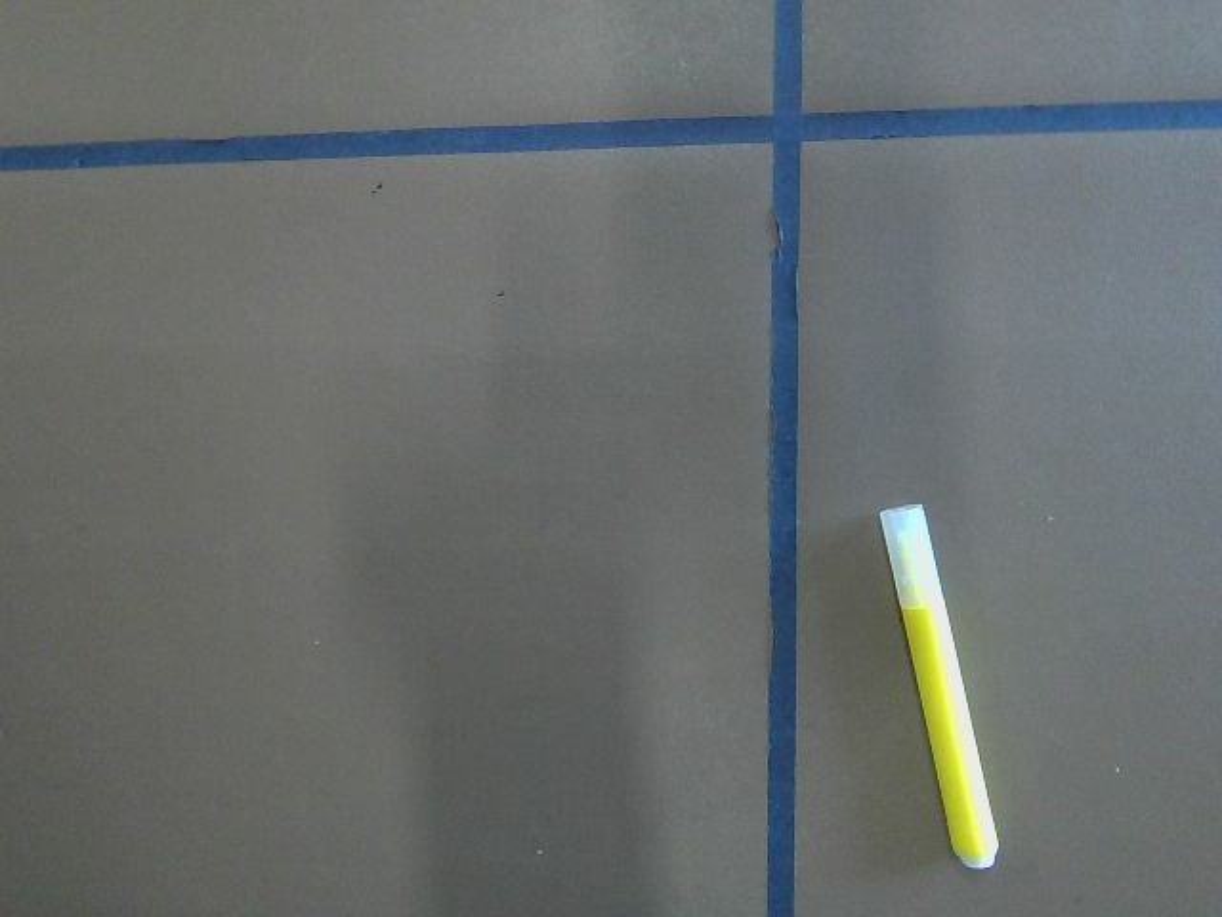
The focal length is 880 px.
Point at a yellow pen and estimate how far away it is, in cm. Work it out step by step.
Position in the image: (905, 530)
Edges: (901, 506), (980, 868)
Apparent size = √((980 − 901)² + (868 − 506)²) = 371 px
Actual size ≈ 13.7 cm
Distance = focal length × actual size / apparent size = 880 × 13.7 / 371 = 32.5 cm
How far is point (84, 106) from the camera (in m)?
0.36
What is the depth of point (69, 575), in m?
0.37
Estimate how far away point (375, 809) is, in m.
0.35
